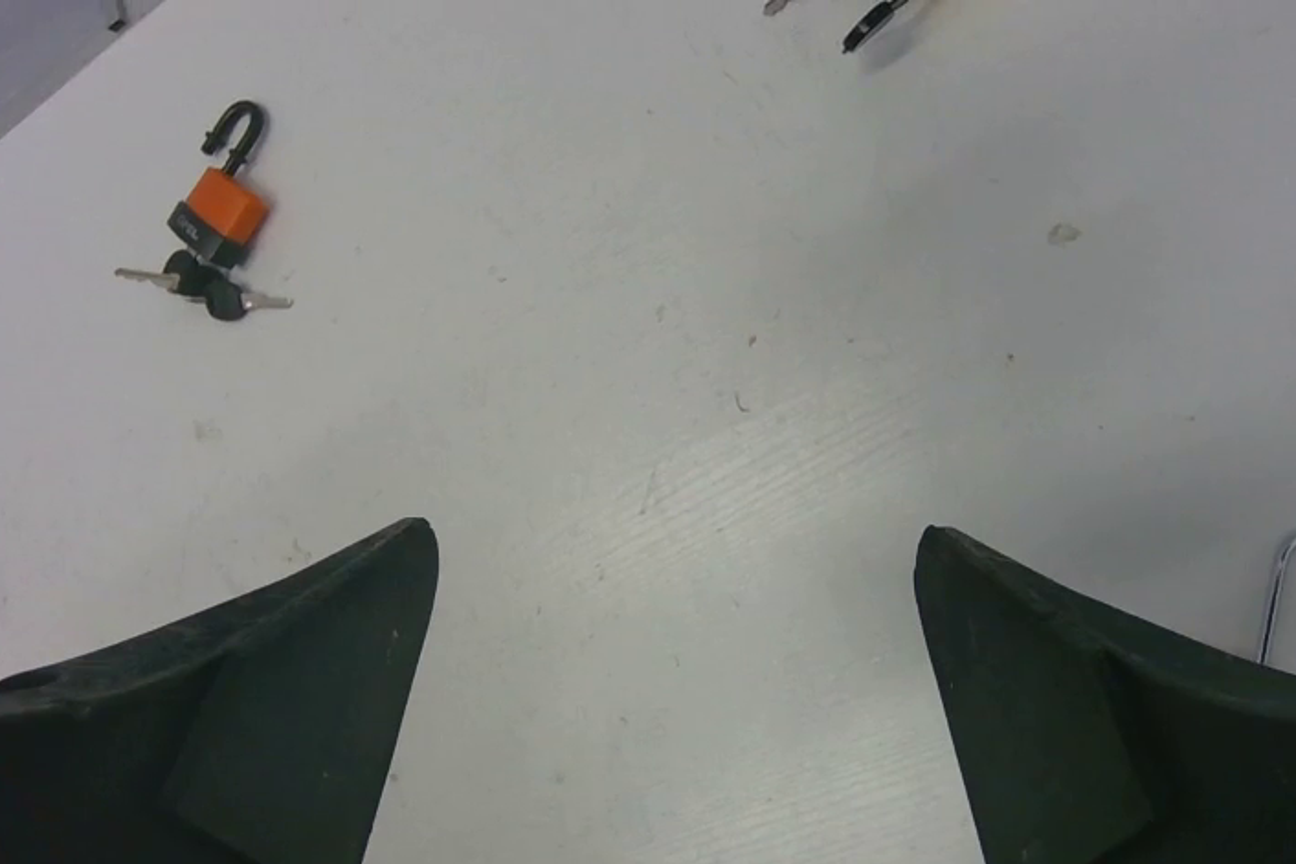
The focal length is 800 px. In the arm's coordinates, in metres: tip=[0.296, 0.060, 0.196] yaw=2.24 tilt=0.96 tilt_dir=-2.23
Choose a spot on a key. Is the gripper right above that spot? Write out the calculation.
Key: pixel (234, 301)
Spot straight below the gripper: (831, 502)
Gap right in the image ≈ -0.330 m
Gap up in the image ≈ 0.107 m
Image right, in the arm's axes = (cos(yaw), sin(yaw)) = (cos(2.24), sin(2.24)) = (-0.620, 0.784)
Image up, in the arm's axes = (-sin(yaw), cos(yaw)) = (-0.784, -0.620)
Move = gap right · image right + gap up · image up = -0.330 · (-0.620, 0.784) + 0.107 · (-0.784, -0.620) = (0.121, -0.325) m
Goal = tip + move = (0.296, 0.060) + (0.121, -0.325) = (0.417, -0.265) m
Distance to move = √(0.121² + (-0.325)²) = 0.347 m
Lined up (within 0.02 m)? 0.347 ≥ 0.02, so no
